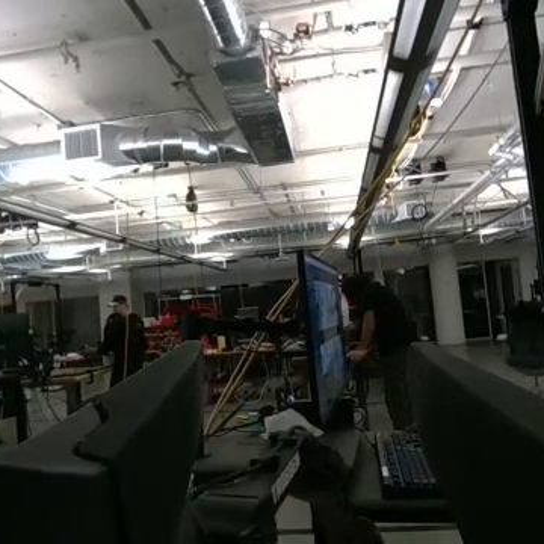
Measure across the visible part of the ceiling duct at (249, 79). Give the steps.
True span ≈ 30.5 cm
Edge pixels: (223, 86), (274, 74)
Span in pixels = √((274 − 223)² + (86 − 74)²) = 52 px
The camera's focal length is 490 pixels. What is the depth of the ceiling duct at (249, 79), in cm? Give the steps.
Distance from the camera = focal length × true span / span in pixels = 490 × 30.5 / 52 = 287.4 cm
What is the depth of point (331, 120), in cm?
380.0
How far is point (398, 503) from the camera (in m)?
1.081
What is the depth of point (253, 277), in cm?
555.4
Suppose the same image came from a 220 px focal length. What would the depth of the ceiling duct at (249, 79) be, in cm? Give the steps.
Distance from the camera = focal length × true span / span in pixels = 220 × 30.5 / 52 = 129.0 cm
